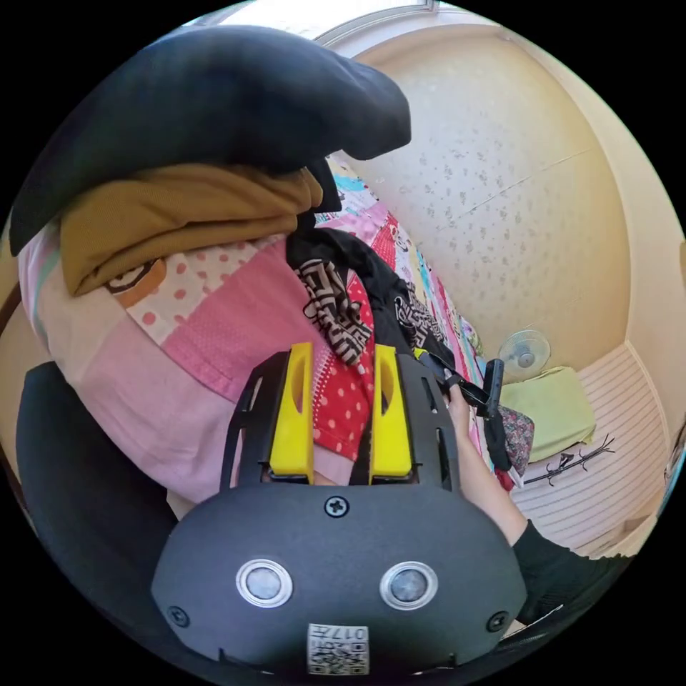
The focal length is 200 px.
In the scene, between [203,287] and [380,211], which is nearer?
[203,287]

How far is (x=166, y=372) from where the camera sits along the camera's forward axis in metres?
0.104

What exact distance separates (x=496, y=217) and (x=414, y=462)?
1902mm

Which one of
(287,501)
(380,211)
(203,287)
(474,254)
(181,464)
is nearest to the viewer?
(287,501)

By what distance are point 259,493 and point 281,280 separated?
0.681ft

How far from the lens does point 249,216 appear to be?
157mm

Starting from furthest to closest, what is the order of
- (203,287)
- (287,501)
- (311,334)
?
(311,334) → (203,287) → (287,501)

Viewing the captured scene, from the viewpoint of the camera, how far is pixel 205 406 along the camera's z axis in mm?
119

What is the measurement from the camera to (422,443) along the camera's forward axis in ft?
0.226

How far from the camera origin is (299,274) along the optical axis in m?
0.236

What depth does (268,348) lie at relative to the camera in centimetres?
16.9

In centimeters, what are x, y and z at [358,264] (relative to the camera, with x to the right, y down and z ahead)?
(3.0, -17.8, 39.9)

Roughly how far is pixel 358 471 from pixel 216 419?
148mm

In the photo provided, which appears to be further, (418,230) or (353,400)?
(418,230)

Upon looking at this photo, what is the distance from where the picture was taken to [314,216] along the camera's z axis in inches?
11.83

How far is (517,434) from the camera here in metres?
0.776

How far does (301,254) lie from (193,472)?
270 mm

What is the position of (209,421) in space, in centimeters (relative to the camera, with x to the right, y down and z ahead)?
(-9.5, 5.0, 11.8)

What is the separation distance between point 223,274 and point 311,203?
0.402 feet

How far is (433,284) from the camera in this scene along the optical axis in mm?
1270

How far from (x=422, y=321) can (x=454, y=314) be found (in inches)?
48.18

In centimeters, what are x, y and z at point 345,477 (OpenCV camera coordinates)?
(0.1, 13.1, 18.3)

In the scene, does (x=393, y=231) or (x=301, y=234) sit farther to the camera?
(x=393, y=231)
